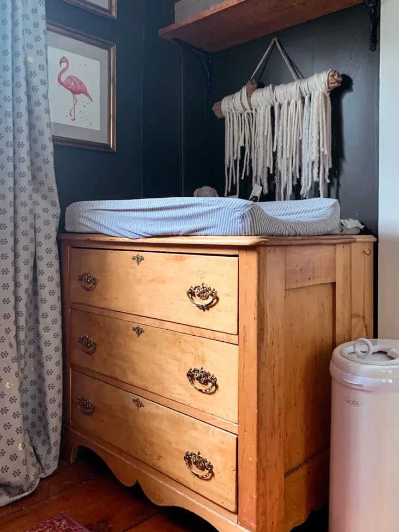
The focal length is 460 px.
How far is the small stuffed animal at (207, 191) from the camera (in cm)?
192.5
